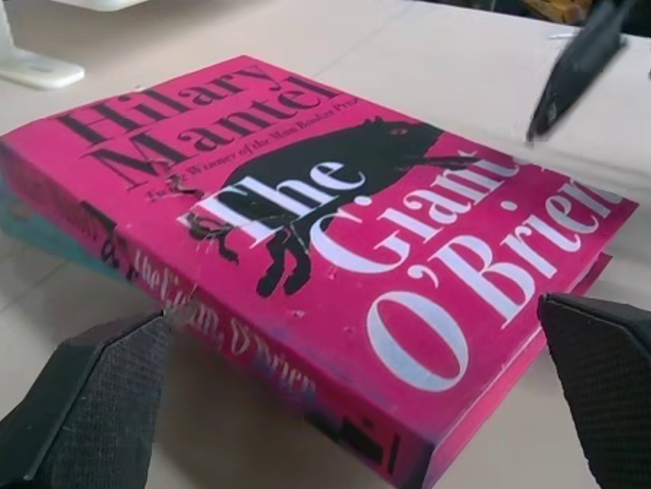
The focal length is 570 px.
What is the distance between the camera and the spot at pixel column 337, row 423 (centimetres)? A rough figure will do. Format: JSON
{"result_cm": 16}

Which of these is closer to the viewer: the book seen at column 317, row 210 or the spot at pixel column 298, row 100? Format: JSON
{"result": "book seen at column 317, row 210"}

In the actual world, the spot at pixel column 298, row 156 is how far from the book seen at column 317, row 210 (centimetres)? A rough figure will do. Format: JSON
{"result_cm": 4}

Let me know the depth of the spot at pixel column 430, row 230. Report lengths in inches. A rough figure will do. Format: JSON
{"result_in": 8}

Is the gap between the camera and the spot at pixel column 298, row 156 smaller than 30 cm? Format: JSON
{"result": true}

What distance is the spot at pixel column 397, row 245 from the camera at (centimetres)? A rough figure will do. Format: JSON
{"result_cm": 20}

